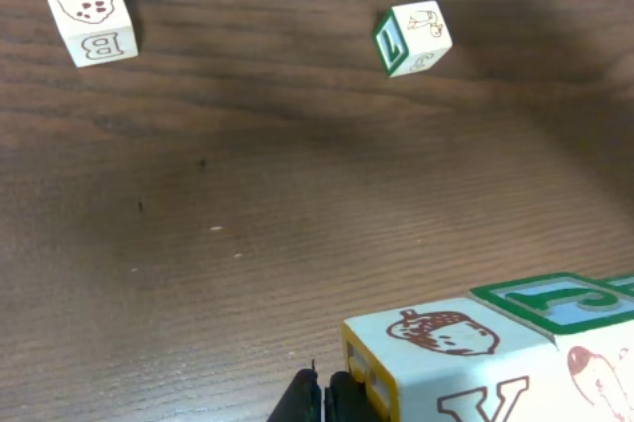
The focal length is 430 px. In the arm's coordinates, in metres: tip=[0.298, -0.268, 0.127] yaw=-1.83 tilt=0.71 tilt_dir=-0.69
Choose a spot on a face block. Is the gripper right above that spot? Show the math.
Face block: at (458, 368)
Spot straight below the gripper: (236, 350)
Gap right in the image ~ 0.019 m
Gap up in the image ~ 0.007 m (as if seen from straight overhead; perspective puts the point's pixel below the landing spot)
Image right, in the arm's axes = (cos(yaw), sin(yaw)) = (cos(-1.83), sin(-1.83)) = (-0.256, -0.967)
Image up, in the arm's axes = (-sin(yaw), cos(yaw)) = (0.967, -0.256)
Move = gap right * image right + gap up * image up = 0.019 * (-0.256, -0.967) + 0.007 * (0.967, -0.256) = (0.002, -0.020) m
Goal = tip + move = (0.298, -0.268) + (0.002, -0.020) = (0.300, -0.288) m
Length of the move = sqrt(0.002**2 + (-0.020)**2) = 0.02010 m
Lined up (within 0.02 m)? 0.02010 >= 0.02, so no
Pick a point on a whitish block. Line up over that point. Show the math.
Whitish block: at (410, 35)
Spot straight below the gripper: (236, 350)
Gap right in the image ~ 0.083 m
Gap up in the image ~ 0.172 m
Image right, in the arm's axes = (cos(yaw), sin(yaw)) = (cos(-1.83), sin(-1.83)) = (-0.256, -0.967)
Image up, in the arm's axes = (-sin(yaw), cos(yaw)) = (0.967, -0.256)
Move = gap right * image right + gap up * image up = 0.083 * (-0.256, -0.967) + 0.172 * (0.967, -0.256) = (0.145, -0.124) m
Goal = tip + move = (0.298, -0.268) + (0.145, -0.124) = (0.443, -0.392) m
Length of the move = sqrt(0.145**2 + (-0.124)**2) = 0.191 m
Lined up before the move (within 0.02 m)? 0.191 >= 0.02, so no
